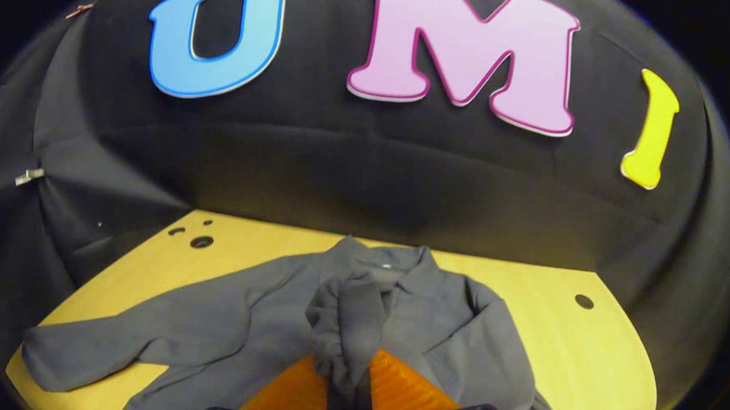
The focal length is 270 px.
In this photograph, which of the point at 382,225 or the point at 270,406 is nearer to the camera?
the point at 270,406

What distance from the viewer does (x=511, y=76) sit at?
31.7 centimetres

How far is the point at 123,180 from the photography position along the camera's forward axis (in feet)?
1.562

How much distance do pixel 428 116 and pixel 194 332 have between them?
482 millimetres

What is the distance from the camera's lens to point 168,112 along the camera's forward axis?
0.399m

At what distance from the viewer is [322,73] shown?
0.359 metres

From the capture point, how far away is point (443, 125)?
38.7cm

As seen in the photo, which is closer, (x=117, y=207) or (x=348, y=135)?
(x=348, y=135)

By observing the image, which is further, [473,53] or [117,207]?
[117,207]

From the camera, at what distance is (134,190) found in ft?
1.651

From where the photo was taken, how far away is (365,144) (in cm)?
42.6

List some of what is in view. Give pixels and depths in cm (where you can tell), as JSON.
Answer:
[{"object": "grey garment", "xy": [223, 342], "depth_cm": 26.0}, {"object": "light wooden table", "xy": [582, 359]}]

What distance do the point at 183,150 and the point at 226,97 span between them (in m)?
0.178

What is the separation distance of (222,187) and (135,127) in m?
0.288

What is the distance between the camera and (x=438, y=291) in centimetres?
42.0

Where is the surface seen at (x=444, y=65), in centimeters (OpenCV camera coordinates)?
(11.9, -23.3, 33.0)

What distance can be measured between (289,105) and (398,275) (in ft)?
1.229

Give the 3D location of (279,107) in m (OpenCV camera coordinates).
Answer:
(-0.133, -0.184, 0.394)
